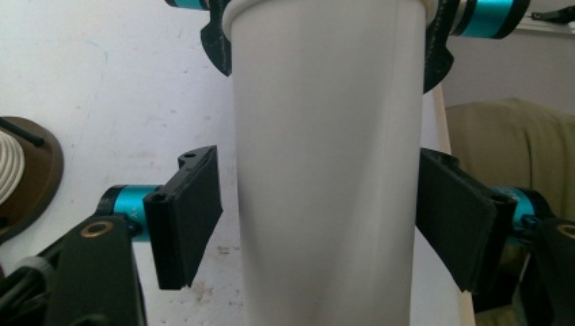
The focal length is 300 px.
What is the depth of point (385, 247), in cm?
6.9
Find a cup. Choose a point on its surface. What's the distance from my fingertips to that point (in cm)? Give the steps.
Where the fingertips would meet: at (312, 182), depth ≈ 11.4 cm
Cup: at (326, 136), depth ≈ 6.2 cm
Forward = object depth - fingertip depth = 6.2 - 11.4 = -5.2 cm
Right of the fingertips ≈ -0.2 cm
Down from the fingertips ≈ -1.3 cm
Total distance = √(forward² + right² + down²) = √((-5.2)² + (-0.2)² + (-1.3)²) = 5.4 cm
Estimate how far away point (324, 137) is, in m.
0.062
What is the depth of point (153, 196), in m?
0.073
